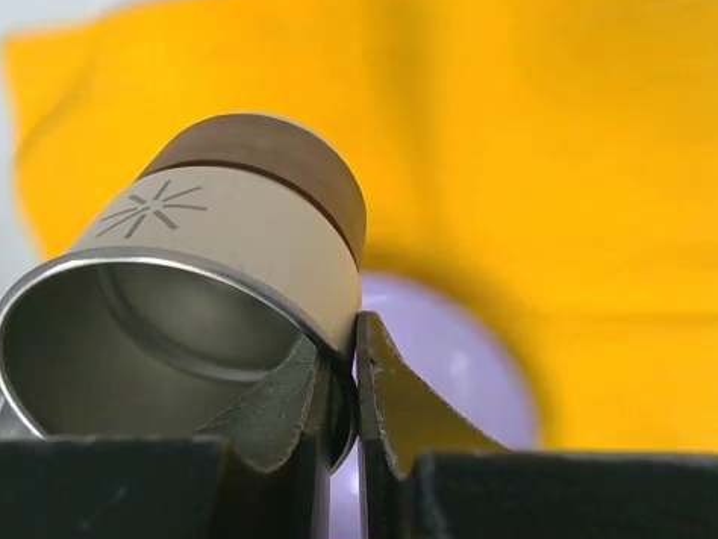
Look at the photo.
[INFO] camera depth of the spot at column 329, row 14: 31.7 cm
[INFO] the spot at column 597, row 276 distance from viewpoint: 31.4 cm
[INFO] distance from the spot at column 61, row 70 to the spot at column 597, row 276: 35.8 cm
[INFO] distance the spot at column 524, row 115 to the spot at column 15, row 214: 37.0 cm
